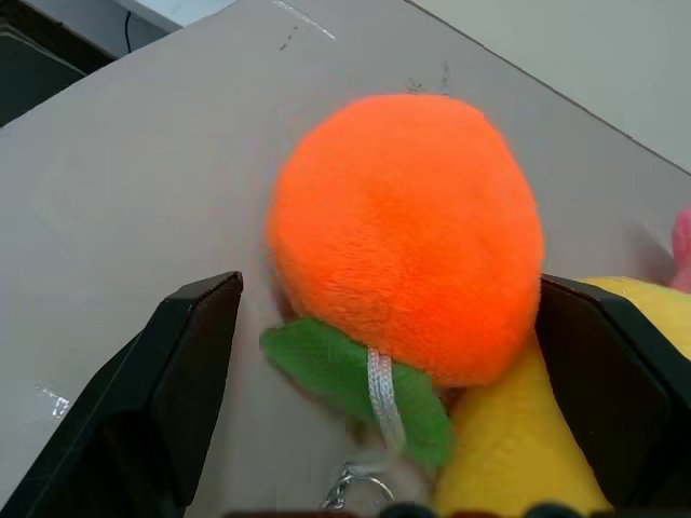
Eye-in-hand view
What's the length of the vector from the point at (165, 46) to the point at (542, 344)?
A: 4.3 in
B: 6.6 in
B

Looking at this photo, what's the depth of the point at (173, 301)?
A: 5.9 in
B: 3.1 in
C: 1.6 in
B

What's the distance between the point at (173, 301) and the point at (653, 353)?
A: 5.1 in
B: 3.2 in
B

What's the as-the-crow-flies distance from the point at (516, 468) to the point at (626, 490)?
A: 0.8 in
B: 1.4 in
A

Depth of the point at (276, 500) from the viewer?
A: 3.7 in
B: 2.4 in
A

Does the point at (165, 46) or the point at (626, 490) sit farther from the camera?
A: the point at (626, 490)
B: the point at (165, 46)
B

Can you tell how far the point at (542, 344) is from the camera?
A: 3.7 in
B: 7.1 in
A

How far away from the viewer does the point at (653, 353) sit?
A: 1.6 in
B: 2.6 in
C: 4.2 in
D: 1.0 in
B

